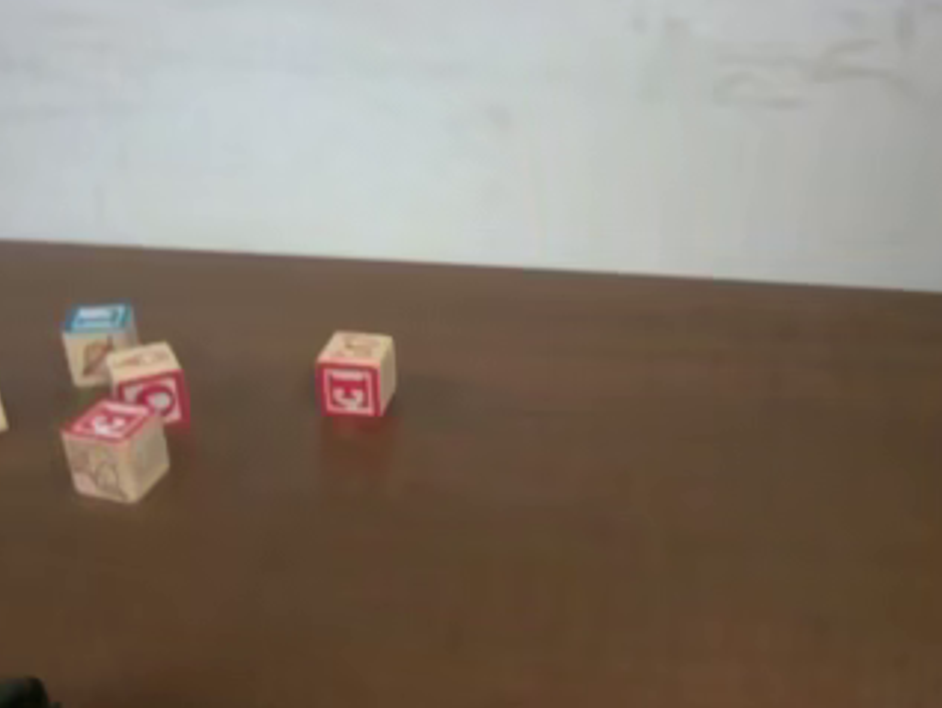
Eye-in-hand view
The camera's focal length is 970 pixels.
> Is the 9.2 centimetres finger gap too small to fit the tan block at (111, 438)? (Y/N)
N.
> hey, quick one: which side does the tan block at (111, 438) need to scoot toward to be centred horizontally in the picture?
right
